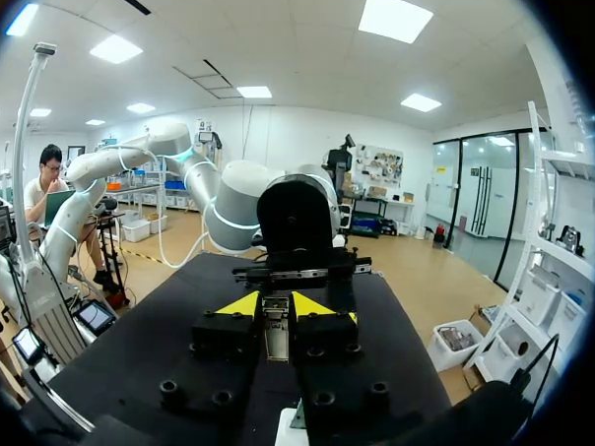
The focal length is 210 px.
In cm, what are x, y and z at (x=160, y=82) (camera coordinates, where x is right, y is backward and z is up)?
(-216.2, -220.9, 227.7)

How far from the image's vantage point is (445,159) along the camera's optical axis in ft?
11.08

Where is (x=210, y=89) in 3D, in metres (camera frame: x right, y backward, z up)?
(-1.466, -2.814, 2.324)

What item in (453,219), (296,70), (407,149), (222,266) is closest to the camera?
(222,266)

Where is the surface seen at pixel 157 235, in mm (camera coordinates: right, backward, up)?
(-2094, -2605, -206)

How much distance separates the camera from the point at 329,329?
0.239 feet

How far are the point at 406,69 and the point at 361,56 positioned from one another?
0.60 metres

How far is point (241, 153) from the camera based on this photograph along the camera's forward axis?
12.918 ft

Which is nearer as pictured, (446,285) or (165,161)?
(165,161)

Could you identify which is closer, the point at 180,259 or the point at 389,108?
the point at 180,259

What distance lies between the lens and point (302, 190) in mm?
178

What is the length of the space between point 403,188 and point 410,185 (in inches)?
7.30

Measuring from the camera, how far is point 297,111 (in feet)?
12.23

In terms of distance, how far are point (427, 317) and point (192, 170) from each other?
199.9 centimetres

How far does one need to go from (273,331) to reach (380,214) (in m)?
4.21

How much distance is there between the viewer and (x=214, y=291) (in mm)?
501

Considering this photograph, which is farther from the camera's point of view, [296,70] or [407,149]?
[407,149]

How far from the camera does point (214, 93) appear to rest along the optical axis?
2.99 metres

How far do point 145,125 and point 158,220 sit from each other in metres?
2.88

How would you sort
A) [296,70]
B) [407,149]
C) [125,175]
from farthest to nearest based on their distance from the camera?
[407,149] → [125,175] → [296,70]

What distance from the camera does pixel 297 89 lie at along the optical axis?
2.90 meters

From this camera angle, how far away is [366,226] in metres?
3.71

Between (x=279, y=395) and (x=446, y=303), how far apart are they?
2.17 meters
